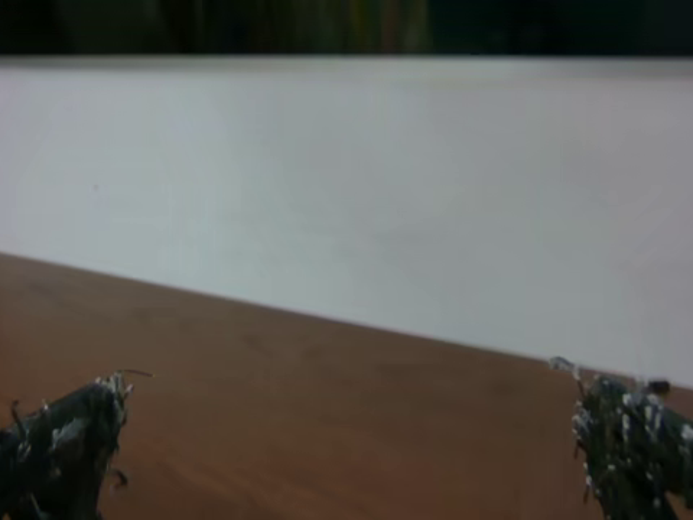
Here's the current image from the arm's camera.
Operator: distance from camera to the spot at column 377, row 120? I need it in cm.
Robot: 60.3
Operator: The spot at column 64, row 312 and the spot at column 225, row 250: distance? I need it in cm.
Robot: 26.2
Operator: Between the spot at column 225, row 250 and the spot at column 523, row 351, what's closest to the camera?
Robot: spot at column 523, row 351
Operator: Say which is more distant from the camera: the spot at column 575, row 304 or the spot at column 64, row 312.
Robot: spot at column 64, row 312
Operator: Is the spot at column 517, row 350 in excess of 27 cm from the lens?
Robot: Yes.
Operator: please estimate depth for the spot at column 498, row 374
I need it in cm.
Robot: 59.2
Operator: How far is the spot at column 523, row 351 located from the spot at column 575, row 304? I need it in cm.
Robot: 9.3
